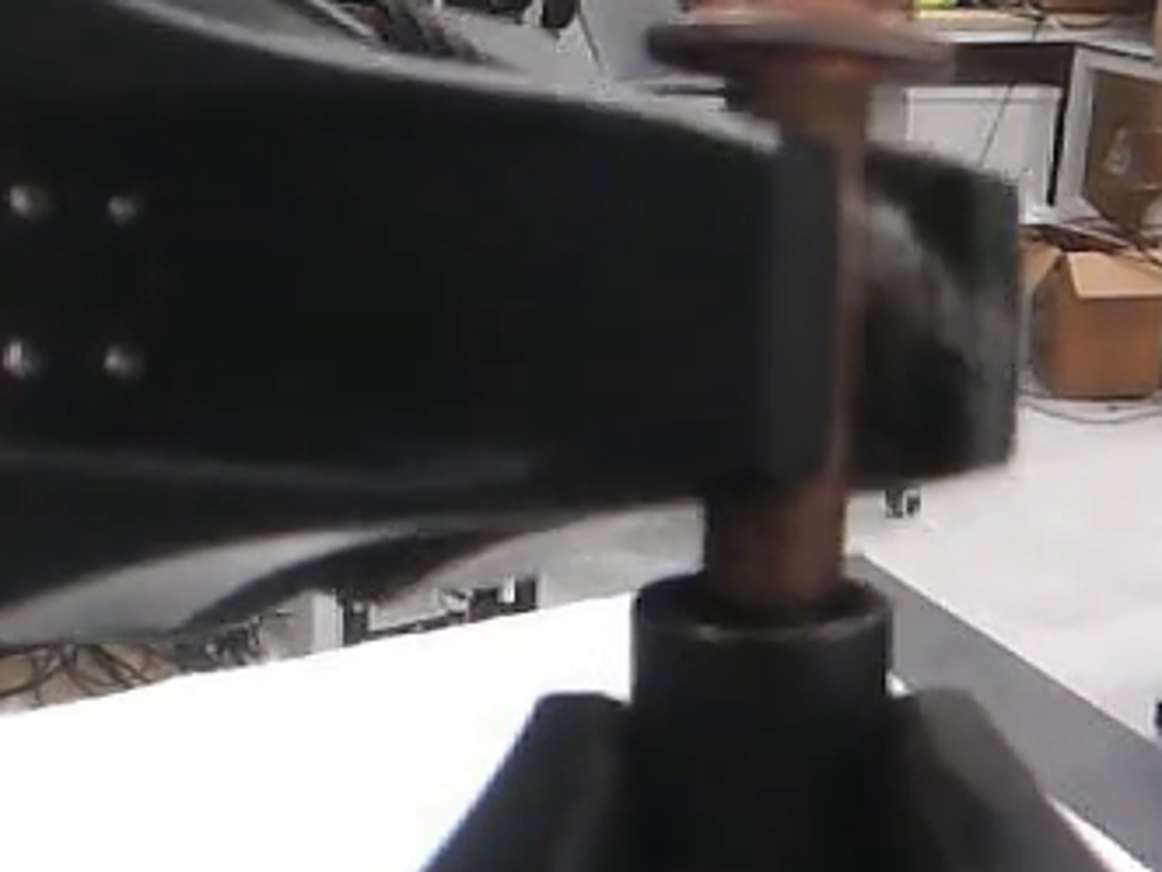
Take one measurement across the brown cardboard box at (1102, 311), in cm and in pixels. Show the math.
Actual span ≈ 29.7 cm
Opposite edges: (1102, 253), (1102, 397)
Apparent span = 397 - 253 = 144 px
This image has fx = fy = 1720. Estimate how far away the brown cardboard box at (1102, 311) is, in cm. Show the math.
Depth = focal length · actual span / apparent span = 1720 · 29.7 / 144 = 354.8 cm
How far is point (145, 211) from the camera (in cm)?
11.6
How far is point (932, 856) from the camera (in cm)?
9.7
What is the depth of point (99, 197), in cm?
11.7
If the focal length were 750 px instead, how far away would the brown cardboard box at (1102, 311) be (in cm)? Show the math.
Depth = focal length · actual span / apparent span = 750 · 29.7 / 144 = 154.7 cm
